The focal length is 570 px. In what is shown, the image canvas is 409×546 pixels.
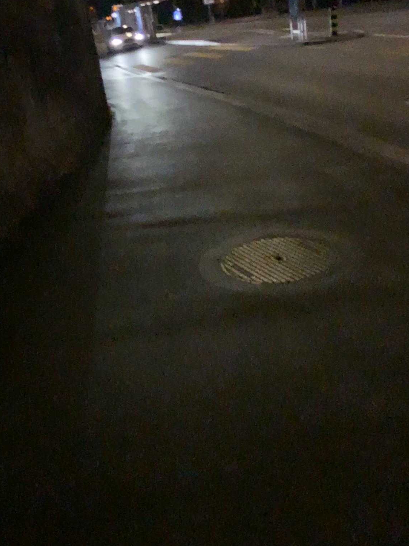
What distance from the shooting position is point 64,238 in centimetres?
421

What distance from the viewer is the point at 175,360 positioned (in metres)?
2.59

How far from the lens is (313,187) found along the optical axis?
187 inches

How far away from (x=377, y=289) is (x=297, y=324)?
21.7 inches

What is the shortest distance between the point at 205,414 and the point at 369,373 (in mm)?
700

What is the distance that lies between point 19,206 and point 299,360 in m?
3.09

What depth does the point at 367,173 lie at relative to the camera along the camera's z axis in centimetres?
496

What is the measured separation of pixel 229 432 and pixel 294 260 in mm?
1587

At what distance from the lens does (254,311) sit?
9.70 feet

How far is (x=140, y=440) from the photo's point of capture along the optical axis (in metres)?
2.13

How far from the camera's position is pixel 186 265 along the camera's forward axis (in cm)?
356

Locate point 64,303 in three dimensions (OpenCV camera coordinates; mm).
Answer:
(-804, 174, 3247)

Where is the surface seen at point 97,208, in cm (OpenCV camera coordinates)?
(-92, -55, 479)

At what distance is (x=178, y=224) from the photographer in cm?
424

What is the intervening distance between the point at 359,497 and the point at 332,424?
0.33m

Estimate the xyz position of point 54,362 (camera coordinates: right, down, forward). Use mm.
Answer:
(-711, 423, 2679)

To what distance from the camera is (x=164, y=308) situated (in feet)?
10.1
